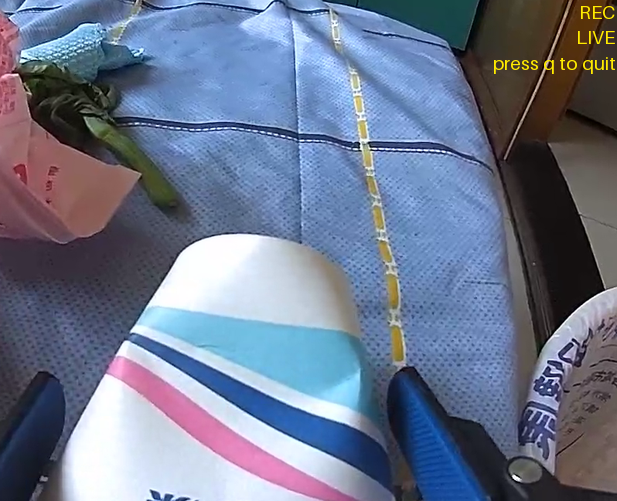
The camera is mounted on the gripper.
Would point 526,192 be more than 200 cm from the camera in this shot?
No

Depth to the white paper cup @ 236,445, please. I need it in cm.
8.3

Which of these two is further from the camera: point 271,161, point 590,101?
point 590,101

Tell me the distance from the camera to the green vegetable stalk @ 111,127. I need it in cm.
18.5

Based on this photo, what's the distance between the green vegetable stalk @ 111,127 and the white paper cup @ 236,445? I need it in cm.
15.2

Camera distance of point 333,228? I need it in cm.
18.8

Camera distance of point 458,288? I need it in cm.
17.9

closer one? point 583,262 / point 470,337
point 470,337

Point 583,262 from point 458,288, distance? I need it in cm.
99.2

